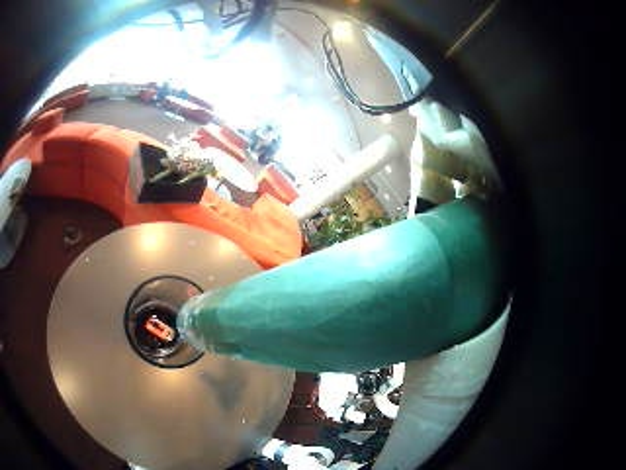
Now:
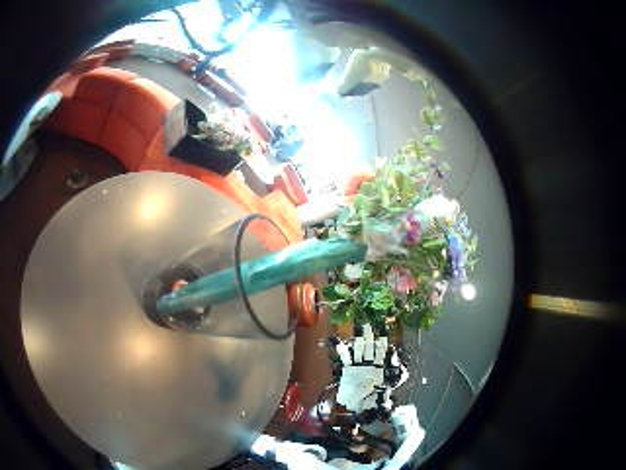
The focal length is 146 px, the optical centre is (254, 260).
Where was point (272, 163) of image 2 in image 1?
[255, 168]
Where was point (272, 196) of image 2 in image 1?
[260, 202]
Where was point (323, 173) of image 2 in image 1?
[308, 163]
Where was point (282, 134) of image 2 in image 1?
[259, 136]
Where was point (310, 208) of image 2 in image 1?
[303, 201]
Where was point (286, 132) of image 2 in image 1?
[262, 133]
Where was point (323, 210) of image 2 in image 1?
[318, 199]
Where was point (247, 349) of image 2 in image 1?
[236, 362]
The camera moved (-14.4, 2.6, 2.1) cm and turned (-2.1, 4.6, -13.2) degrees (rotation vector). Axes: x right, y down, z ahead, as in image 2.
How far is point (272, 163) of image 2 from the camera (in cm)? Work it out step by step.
In image 1: (255, 168)
Lens distortion: too large to triangulate
Depth by eye ~ 480.2 cm
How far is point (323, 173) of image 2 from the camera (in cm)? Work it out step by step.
In image 1: (308, 163)
Lens distortion: too large to triangulate
Depth by eye ~ 490.6 cm
